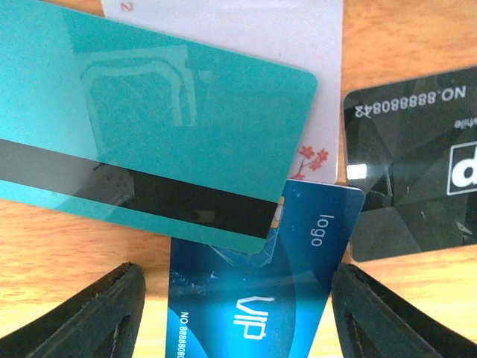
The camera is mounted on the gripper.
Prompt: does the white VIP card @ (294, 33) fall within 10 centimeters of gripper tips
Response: Yes.

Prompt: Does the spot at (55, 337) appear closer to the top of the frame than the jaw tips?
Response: No.

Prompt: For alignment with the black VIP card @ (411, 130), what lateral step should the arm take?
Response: Right: 4.5 centimeters.

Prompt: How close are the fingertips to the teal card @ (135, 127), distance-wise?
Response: 5.7 centimeters.

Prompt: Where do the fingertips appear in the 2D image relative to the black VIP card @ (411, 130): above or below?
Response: Below.

